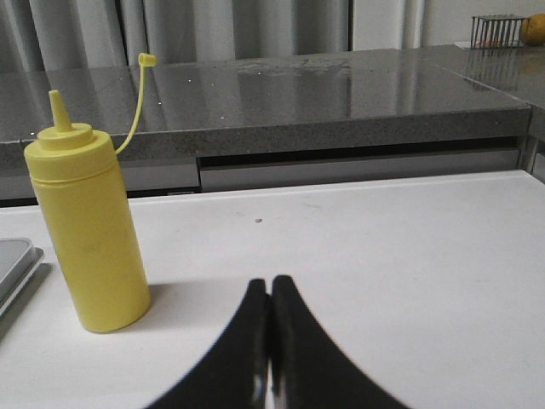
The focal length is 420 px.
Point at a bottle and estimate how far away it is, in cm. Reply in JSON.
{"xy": [78, 185], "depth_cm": 30.7}
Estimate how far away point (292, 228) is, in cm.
50.3
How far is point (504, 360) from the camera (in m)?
0.31
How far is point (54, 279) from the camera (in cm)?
44.0
